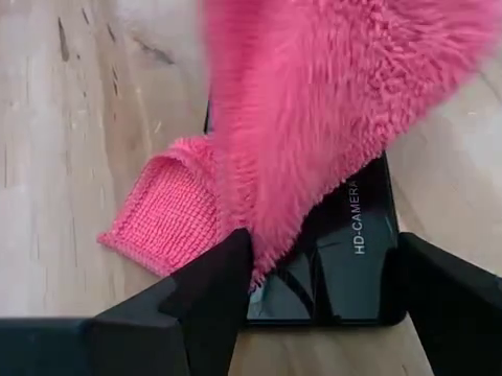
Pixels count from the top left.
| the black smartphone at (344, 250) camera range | 0.108 m |
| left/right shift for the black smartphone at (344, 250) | 0.006 m right |
